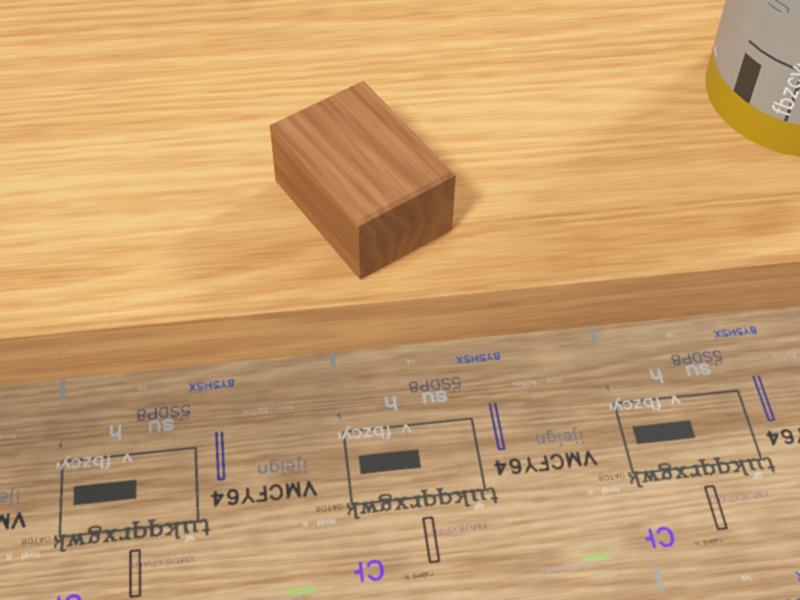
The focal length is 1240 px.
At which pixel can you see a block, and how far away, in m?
(363, 178), 0.392 m

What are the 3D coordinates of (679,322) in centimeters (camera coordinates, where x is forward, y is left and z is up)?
(148.2, -33.3, -2.7)

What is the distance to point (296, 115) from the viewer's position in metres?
0.408

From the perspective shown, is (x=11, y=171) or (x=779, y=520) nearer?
(x=11, y=171)

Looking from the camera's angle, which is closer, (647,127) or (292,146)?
(292,146)

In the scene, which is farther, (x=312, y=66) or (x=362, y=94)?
(x=312, y=66)

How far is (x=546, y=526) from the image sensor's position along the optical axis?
4.335ft

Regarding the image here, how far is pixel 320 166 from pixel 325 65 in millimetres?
84

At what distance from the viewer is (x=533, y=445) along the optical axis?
4.527 feet

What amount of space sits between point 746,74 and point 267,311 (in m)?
0.184

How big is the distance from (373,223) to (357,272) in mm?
23

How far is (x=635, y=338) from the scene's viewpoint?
146.8 cm

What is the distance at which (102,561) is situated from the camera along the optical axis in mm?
1292

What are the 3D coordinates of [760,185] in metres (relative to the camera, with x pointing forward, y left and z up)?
(0.432, -0.125, 0.040)

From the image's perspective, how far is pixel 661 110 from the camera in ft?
1.488

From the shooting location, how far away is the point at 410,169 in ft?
1.295

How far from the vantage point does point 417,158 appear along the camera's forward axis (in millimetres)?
398

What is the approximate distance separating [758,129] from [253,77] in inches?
7.24
